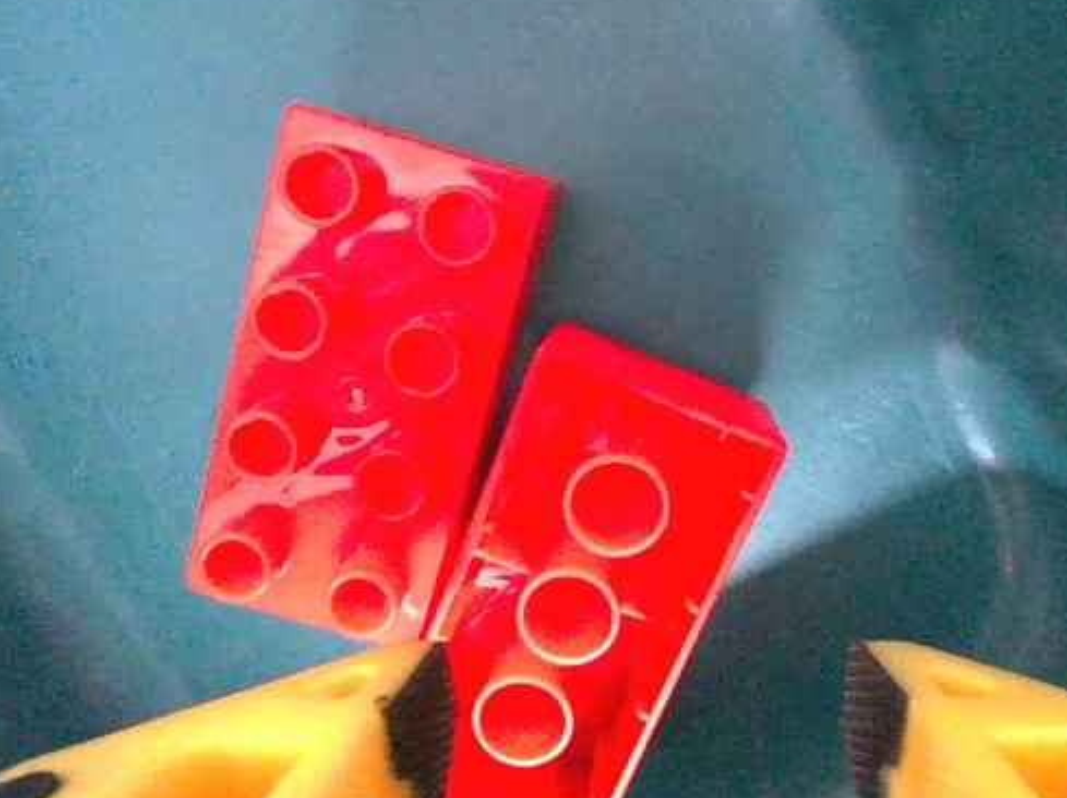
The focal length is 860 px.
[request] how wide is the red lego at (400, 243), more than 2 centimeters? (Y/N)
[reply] Y
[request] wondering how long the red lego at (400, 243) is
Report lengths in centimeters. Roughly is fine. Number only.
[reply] 6
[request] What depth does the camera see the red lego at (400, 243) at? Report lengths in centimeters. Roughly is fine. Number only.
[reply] 10
